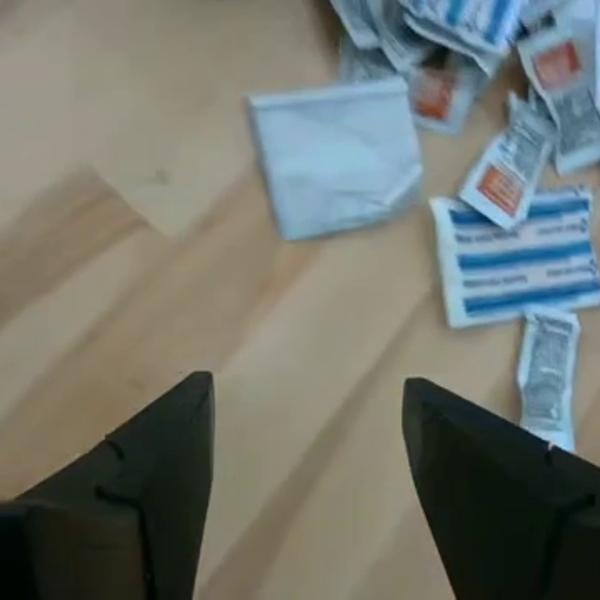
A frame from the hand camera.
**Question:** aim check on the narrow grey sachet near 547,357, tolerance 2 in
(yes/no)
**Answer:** No.

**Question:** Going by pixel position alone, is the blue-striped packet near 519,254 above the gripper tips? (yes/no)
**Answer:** Yes.

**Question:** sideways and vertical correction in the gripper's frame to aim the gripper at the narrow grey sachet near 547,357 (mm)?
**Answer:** Right by 108 mm and down by 43 mm.

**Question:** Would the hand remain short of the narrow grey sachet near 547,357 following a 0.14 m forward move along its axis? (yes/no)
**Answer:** No.

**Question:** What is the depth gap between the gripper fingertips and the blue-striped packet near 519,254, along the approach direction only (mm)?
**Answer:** 124 mm.

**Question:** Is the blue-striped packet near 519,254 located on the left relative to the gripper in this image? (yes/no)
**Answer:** No.

